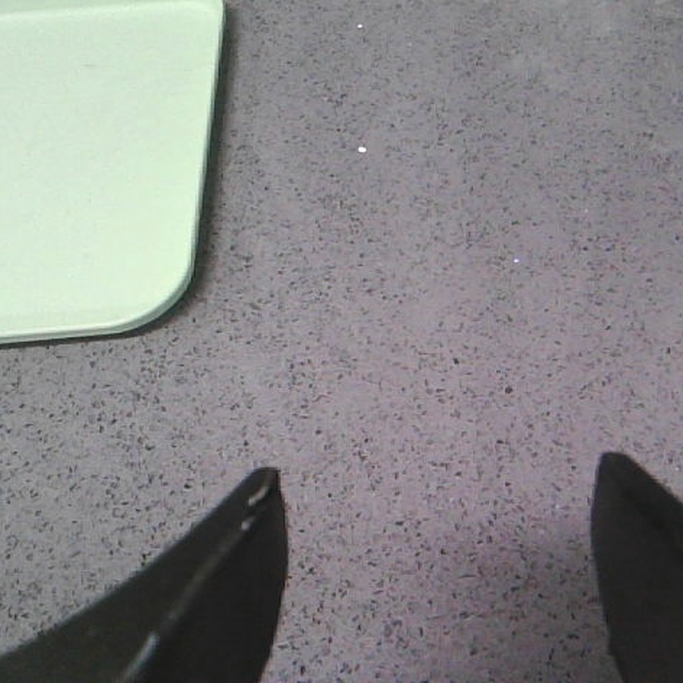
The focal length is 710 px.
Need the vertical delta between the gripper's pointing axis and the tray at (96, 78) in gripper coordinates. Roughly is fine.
up by 55 mm

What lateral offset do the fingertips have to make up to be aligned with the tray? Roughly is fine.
left by 206 mm

